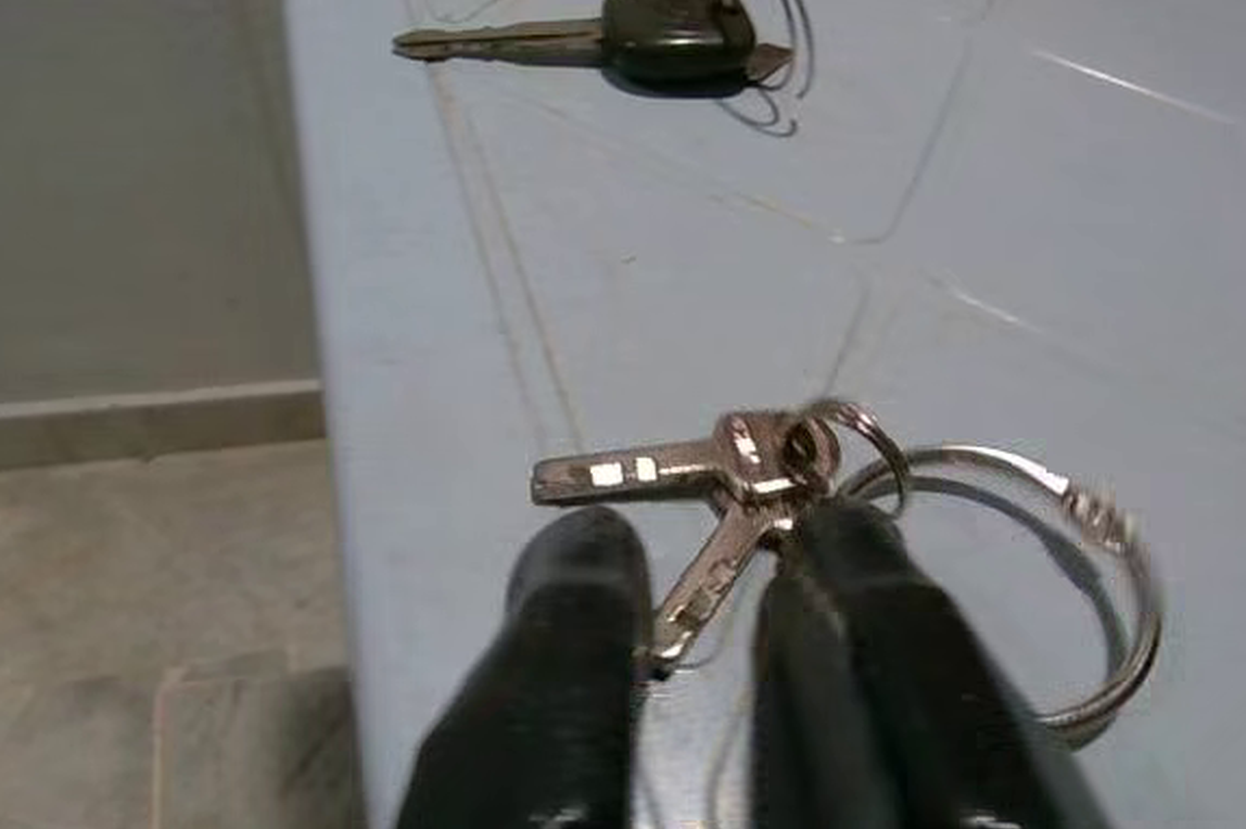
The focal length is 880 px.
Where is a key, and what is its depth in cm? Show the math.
Location: (665, 35)
Edge pixels: (400, 35), (754, 35)
Size in pixels = 754 − 400 = 354 px
Physical size ≈ 7.4 cm
Depth = focal length × physical size ÷ size in pixels = 880 × 7.4 ÷ 354 = 18.4 cm
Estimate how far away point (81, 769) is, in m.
0.78
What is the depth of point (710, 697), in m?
0.10
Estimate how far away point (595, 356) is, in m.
0.13
